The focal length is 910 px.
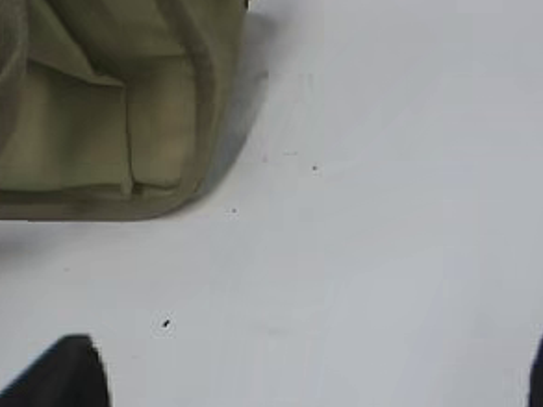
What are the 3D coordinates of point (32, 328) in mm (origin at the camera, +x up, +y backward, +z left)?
(-55, -408, 105)

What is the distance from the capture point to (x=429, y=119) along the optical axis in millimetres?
446

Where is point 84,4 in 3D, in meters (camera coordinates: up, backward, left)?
(0.079, -0.370, 0.074)

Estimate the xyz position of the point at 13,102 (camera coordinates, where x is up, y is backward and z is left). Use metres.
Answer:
(0.039, -0.363, 0.100)

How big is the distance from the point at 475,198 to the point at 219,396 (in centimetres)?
14.6

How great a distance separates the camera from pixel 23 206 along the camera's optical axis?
1.457ft

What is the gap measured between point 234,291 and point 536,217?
0.14m

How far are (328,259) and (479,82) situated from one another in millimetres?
127

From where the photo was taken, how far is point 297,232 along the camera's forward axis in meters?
0.42

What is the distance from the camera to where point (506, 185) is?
0.41 meters

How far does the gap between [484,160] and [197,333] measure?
0.514 feet

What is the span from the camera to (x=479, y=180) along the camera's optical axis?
419mm

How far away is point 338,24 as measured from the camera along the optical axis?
49.6 cm

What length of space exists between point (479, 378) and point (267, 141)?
16.2 centimetres

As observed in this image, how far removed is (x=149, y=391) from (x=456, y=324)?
131 millimetres

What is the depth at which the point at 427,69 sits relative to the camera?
0.47 metres

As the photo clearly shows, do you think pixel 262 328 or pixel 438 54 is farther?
pixel 438 54

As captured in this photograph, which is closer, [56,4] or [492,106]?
[56,4]

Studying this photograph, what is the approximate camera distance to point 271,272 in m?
0.41

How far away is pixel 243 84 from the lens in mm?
481
